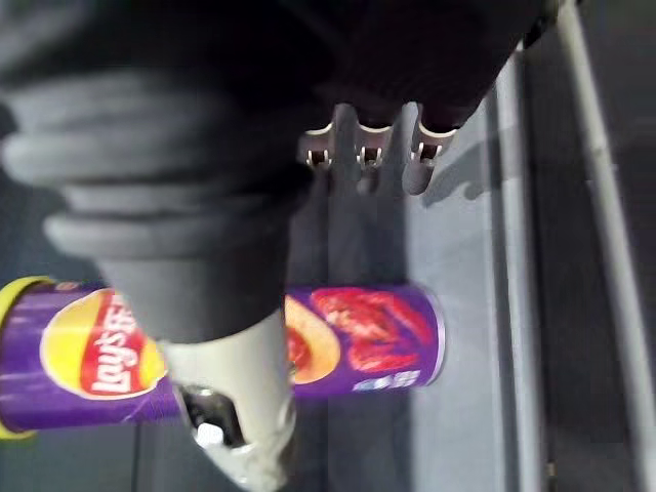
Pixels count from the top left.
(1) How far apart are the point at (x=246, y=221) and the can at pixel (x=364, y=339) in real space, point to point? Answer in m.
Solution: Best guess: 0.134 m.
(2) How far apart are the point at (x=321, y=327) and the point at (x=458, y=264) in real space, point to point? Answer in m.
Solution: Best guess: 0.090 m.
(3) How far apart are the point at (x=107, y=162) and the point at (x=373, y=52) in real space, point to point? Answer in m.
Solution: Best guess: 0.060 m.
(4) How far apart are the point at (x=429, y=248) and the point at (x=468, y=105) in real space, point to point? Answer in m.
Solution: Best guess: 0.123 m.
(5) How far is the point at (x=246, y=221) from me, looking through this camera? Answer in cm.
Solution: Looks like 5.2 cm.
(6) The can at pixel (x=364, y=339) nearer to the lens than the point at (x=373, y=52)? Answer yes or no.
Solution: No.
